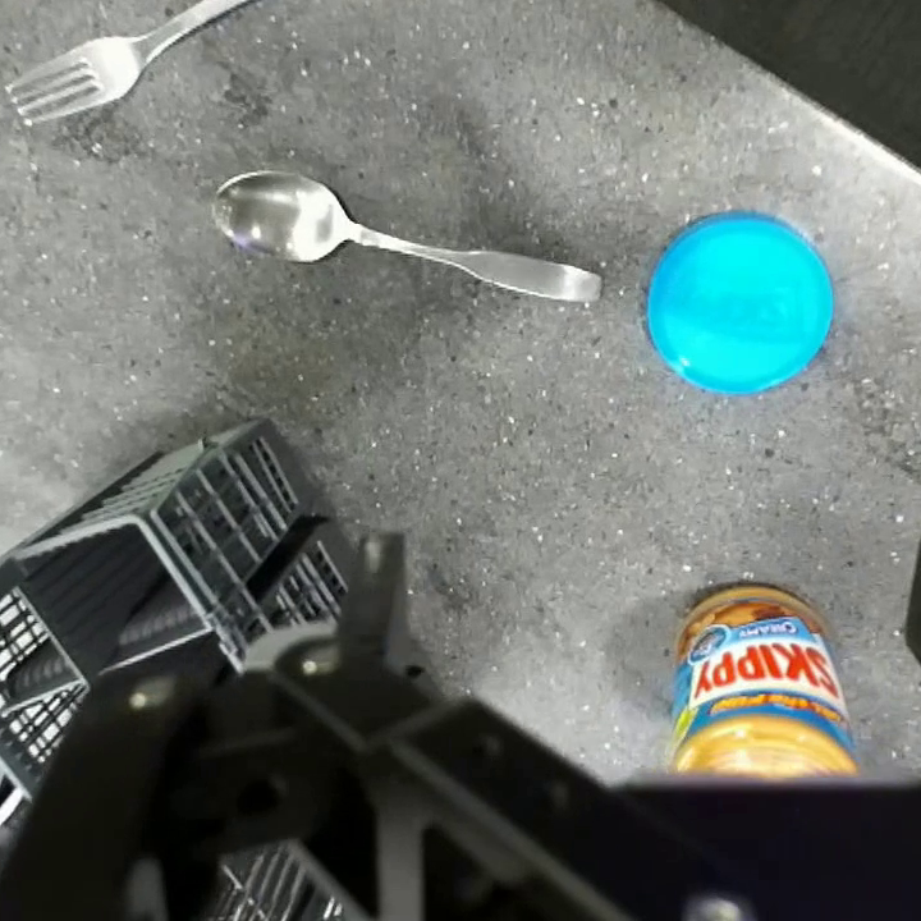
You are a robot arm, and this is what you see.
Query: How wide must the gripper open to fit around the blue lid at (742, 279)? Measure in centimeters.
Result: 7.2 centimeters
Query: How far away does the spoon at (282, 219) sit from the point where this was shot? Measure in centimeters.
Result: 40.2 centimeters
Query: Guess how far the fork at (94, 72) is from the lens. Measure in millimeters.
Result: 404 millimeters
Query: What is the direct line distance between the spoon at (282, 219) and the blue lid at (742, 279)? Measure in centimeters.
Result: 19.4 centimeters
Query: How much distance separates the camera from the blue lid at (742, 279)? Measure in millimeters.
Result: 374 millimeters
